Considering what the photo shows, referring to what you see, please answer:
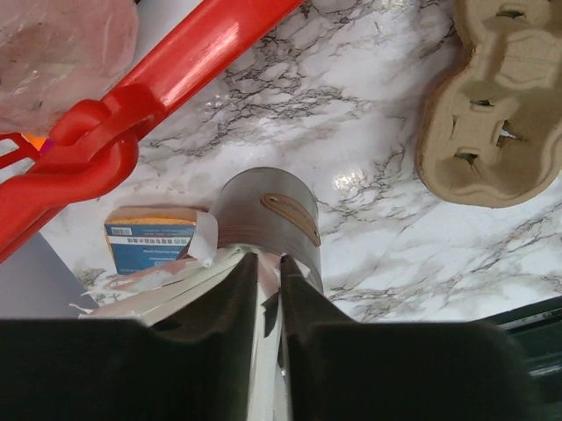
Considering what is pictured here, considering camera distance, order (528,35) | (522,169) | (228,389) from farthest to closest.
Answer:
(522,169)
(528,35)
(228,389)

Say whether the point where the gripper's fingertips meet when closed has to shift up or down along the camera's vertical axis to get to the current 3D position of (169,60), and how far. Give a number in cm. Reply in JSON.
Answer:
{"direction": "up", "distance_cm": 5.7}

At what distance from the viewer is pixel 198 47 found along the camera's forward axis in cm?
8.3

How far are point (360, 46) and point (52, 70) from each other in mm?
231

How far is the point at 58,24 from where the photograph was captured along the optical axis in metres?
0.137

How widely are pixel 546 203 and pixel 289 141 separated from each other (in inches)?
10.17

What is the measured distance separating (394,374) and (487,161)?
32.4cm

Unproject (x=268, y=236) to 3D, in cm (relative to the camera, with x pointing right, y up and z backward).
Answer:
(-0.9, -1.3, -21.3)

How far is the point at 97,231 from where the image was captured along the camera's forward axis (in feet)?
1.252

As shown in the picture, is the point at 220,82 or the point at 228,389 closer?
the point at 228,389

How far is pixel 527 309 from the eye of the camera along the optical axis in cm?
38.3

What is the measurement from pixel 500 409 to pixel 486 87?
0.918ft

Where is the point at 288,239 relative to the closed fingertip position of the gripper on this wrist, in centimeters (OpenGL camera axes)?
(1.0, 0.3, -7.3)

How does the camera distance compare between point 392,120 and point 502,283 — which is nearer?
point 392,120

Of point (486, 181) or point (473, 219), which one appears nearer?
point (486, 181)

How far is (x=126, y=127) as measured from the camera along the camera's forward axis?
0.268ft

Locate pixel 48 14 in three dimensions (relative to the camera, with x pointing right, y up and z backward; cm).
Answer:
(-9.0, 7.7, -13.0)

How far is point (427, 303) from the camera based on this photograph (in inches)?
15.30

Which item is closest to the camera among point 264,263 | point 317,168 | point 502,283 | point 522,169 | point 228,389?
point 228,389

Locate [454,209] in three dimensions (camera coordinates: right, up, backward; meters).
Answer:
(0.171, 0.006, -0.341)

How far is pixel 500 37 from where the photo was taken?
0.758 ft

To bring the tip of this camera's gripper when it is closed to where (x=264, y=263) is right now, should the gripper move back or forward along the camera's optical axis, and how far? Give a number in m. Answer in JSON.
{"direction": "forward", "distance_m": 0.039}

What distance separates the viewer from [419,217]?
34.7 centimetres

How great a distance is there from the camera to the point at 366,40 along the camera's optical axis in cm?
28.7

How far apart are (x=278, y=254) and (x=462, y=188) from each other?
169mm

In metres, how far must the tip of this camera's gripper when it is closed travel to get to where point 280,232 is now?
0.076

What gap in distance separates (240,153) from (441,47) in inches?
7.80
